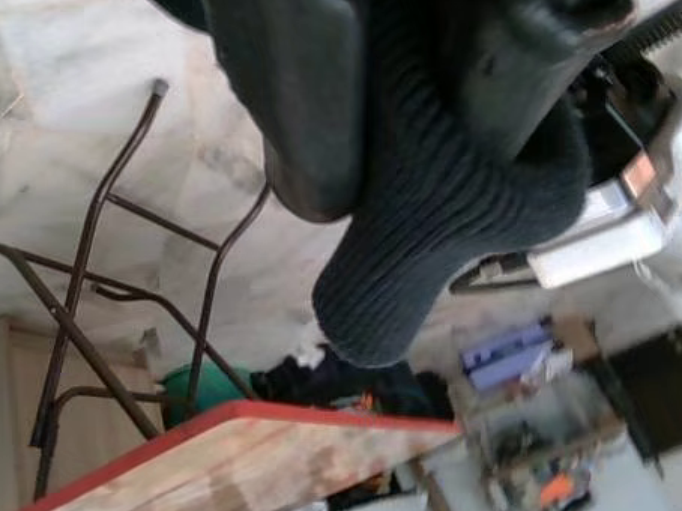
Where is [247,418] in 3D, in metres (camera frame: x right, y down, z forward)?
(-0.103, 0.179, 0.661)

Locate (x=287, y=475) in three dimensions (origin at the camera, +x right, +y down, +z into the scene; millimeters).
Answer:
(-87, 361, 987)

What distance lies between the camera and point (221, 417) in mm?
655

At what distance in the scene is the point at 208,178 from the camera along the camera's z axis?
1.373 metres

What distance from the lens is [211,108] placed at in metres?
1.188

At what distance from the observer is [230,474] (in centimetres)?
86.1

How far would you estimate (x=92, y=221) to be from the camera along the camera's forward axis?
3.575 ft

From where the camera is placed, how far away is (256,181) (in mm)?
1449

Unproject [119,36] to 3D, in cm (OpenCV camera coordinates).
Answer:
(-36.7, -36.3, 97.9)

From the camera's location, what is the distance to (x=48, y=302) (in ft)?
3.522

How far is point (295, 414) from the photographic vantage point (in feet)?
2.410

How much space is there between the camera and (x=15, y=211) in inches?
49.28

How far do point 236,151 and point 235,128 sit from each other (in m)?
0.075

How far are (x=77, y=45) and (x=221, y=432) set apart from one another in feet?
2.239

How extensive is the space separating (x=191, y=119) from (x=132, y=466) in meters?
0.729
